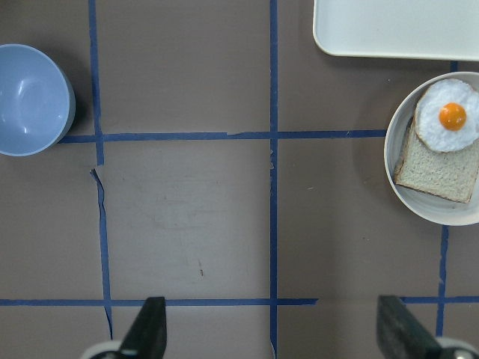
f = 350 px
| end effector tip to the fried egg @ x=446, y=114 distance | 39 centimeters |
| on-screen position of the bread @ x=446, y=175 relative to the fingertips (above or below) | above |
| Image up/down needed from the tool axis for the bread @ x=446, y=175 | up |
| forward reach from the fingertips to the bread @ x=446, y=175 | 30 centimeters |
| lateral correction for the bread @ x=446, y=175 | right |
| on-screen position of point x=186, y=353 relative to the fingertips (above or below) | below |
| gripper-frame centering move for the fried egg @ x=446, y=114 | right by 24 centimeters and up by 11 centimeters |
